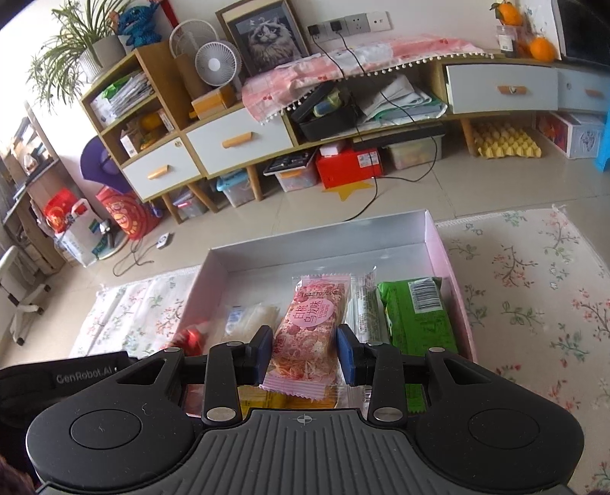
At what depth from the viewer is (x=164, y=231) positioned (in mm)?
1247

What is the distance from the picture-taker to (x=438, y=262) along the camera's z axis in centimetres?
23.5

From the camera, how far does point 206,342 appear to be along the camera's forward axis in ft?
0.859

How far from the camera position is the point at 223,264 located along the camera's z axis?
12.76 inches

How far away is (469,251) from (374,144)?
72.4cm

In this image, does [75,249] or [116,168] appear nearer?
[116,168]

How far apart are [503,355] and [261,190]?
3.485 feet

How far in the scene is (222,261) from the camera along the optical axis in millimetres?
321

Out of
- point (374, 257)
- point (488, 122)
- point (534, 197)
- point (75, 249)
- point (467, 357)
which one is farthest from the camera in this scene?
point (75, 249)

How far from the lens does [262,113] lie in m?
0.815

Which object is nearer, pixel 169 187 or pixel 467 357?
pixel 467 357

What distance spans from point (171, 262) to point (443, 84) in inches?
45.85

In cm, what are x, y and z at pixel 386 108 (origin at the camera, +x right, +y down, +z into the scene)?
(25.0, -48.1, 77.0)

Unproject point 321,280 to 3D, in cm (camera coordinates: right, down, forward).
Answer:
(0.9, 0.9, 15.8)

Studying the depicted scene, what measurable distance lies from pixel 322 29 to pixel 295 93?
0.339 metres

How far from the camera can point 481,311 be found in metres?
0.209

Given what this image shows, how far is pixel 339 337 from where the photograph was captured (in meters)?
0.114

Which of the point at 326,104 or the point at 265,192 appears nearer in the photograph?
the point at 326,104

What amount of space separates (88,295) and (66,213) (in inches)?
19.76

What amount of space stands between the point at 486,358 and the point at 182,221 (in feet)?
4.298

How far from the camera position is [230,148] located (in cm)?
92.2

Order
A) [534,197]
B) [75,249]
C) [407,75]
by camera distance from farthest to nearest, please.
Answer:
[75,249] > [407,75] > [534,197]

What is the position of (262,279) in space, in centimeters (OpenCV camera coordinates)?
(-4.8, 1.9, 31.7)
